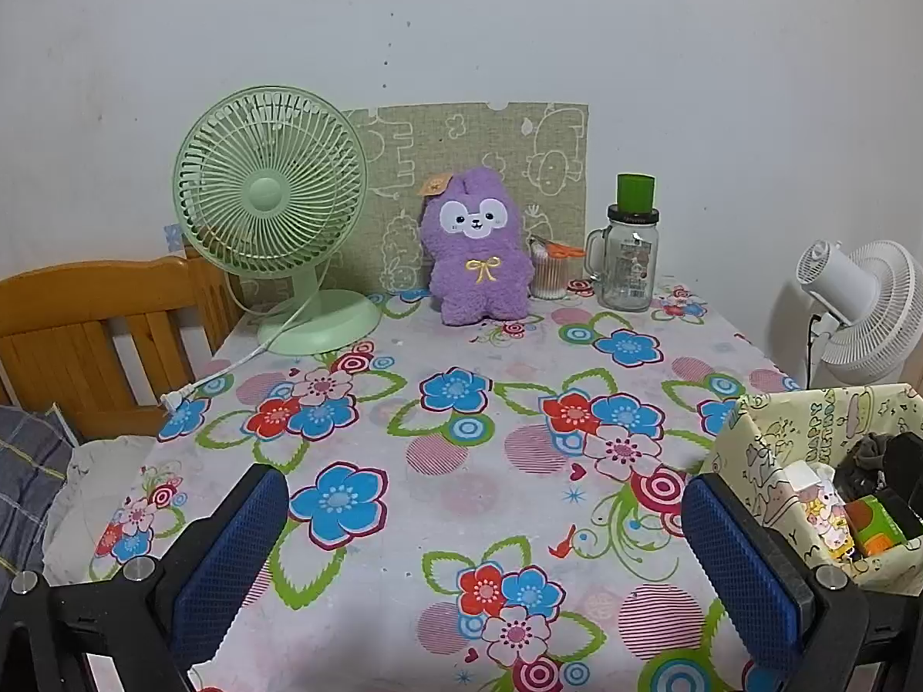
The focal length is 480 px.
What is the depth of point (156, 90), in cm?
53.0
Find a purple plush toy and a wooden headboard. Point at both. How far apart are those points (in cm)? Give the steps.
Purple plush toy: pixel (469, 227), depth ≈ 60.8 cm
Wooden headboard: pixel (80, 359), depth ≈ 65.6 cm
Offset across the image ≈ 76.4 cm
Depth offset = 65.6 - 60.8 = 4.8 cm
Total distance = √(offset across the image² + depth offset²) = √(76.4² + 4.8²) = 76.6 cm
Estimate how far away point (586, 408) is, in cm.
44.8
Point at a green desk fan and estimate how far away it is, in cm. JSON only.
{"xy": [268, 175], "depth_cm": 42.3}
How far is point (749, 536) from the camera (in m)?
0.08
